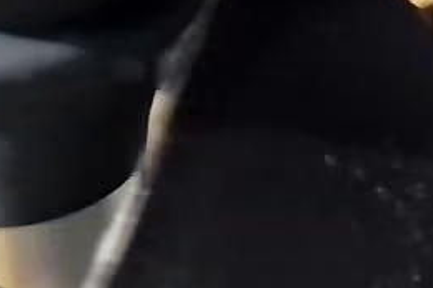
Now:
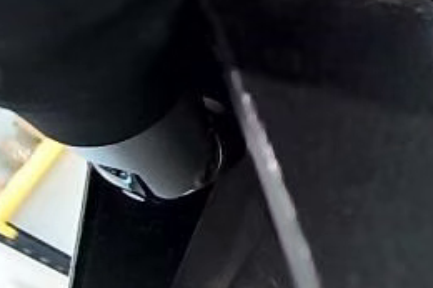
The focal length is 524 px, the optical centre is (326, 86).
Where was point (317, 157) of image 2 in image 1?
moved
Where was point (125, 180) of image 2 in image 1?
on the gripper
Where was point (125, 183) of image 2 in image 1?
on the gripper
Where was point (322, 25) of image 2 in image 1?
moved
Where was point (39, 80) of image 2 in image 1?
on the gripper
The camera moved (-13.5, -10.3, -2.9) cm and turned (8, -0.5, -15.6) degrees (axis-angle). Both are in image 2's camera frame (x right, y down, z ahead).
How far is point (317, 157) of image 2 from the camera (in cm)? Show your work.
In image 1: it moved, so can't triangulate
Depth ~ 6.3 cm
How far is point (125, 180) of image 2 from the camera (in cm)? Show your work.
In image 1: it moves with the camera, so can't triangulate
Depth ~ 9.9 cm
